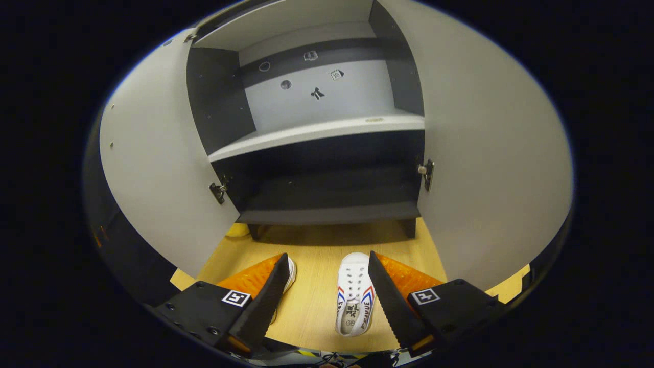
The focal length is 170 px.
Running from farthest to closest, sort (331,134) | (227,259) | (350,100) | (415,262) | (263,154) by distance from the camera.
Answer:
1. (263,154)
2. (350,100)
3. (227,259)
4. (415,262)
5. (331,134)

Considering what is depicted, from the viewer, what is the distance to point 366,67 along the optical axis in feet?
1.18

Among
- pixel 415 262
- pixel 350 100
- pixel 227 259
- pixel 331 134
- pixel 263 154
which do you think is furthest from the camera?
pixel 263 154

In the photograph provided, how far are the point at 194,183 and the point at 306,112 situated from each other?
0.41 m

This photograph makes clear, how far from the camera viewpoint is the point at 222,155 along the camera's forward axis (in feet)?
0.96

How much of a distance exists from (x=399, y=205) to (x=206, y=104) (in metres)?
0.54

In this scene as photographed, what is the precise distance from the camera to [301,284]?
29.6 centimetres

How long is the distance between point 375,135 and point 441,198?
326 mm

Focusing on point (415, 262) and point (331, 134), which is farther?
point (415, 262)

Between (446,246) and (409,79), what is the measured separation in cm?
35.6

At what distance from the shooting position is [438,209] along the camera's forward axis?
0.20 m

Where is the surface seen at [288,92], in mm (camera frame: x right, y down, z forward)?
(-124, -352, 442)

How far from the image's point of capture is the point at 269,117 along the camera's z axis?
50.1 centimetres

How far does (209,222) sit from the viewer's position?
283 millimetres

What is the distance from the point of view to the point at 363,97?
42.7cm

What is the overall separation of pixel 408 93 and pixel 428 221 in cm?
30.4

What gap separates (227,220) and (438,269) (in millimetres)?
508

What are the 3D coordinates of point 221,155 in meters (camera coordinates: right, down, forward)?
(-0.226, -0.077, 0.292)

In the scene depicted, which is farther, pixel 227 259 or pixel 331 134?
pixel 227 259

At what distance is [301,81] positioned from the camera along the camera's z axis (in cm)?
41.3

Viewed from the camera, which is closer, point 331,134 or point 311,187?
point 331,134

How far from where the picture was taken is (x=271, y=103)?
46.9 cm

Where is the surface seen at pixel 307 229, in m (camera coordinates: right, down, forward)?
(-0.056, 0.136, 0.453)
